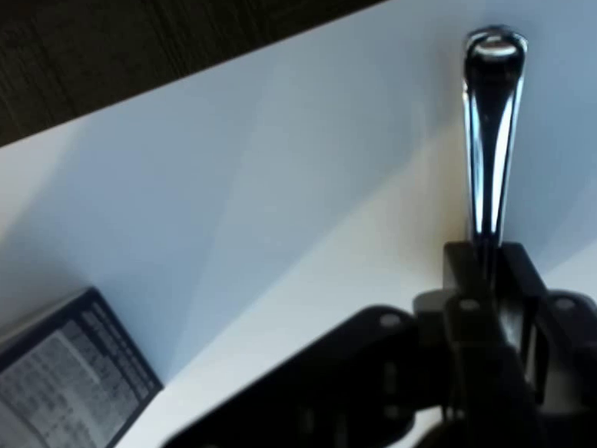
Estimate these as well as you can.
Looking through the camera, the shiny metal spoon located at (490,126) is about 15.0 cm away.
Checking the spot at pixel (564,128) against the spot at pixel (292,238), the farther from the camera turns out to be the spot at pixel (292,238).
The picture puts the spot at pixel (240,121) at a depth of 17.5 cm.
The camera is separated from the spot at pixel (585,389) by 9.4 cm.
Looking through the camera, the spot at pixel (422,290) is about 17.9 cm away.
The real-world distance between the spot at pixel (585,389) and the shiny metal spoon located at (490,126) is approximately 7.9 cm.
Looking through the camera, the spot at pixel (564,150) is about 15.7 cm away.
